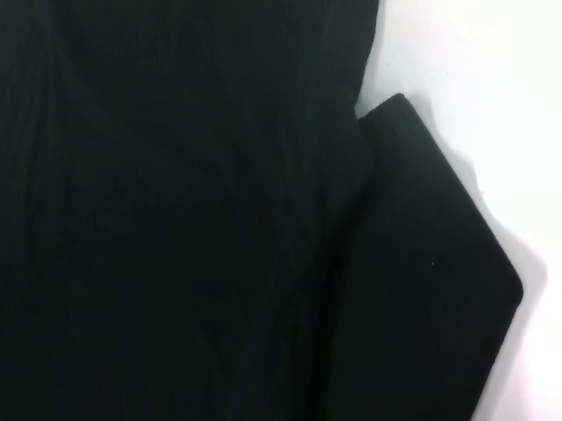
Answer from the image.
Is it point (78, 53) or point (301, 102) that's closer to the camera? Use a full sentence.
Of point (301, 102) and point (78, 53), the one nearer the lens is point (301, 102).

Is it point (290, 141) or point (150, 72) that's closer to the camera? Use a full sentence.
Of point (150, 72) and point (290, 141), the one nearer the lens is point (290, 141).

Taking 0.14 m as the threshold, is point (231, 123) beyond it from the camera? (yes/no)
yes

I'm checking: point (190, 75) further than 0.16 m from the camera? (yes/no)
yes

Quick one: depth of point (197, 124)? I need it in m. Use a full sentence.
The picture puts point (197, 124) at a depth of 0.311 m.

